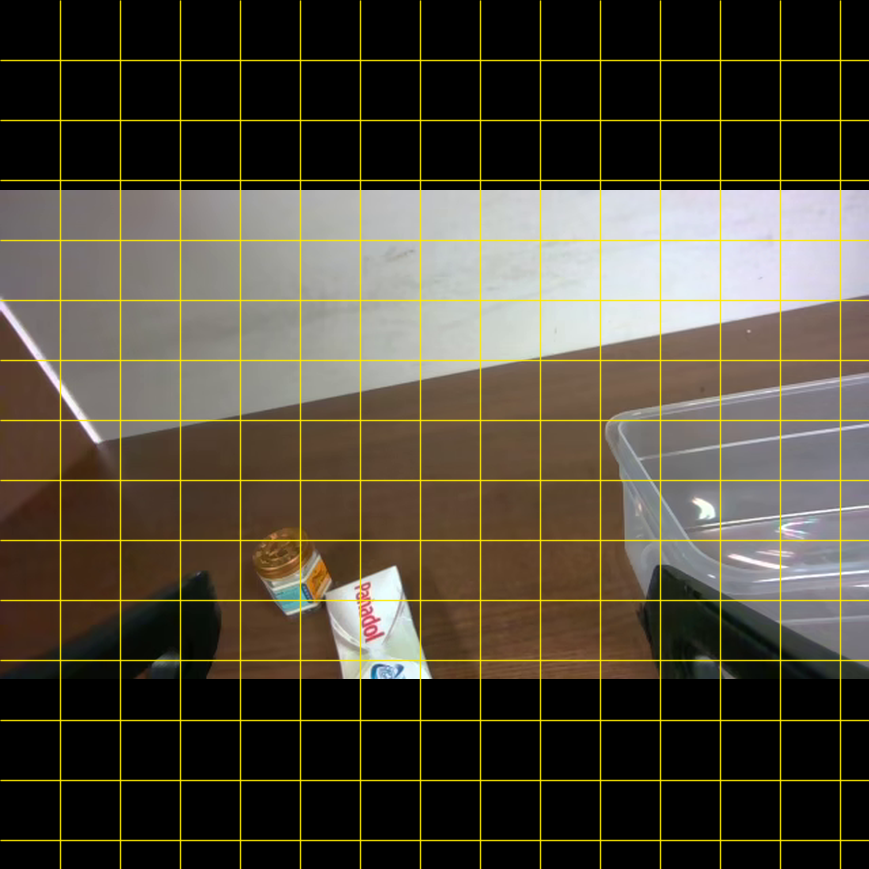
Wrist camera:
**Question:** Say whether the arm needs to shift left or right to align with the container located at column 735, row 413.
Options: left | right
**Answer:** right

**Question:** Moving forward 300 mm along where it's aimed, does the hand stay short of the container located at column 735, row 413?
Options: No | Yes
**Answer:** No

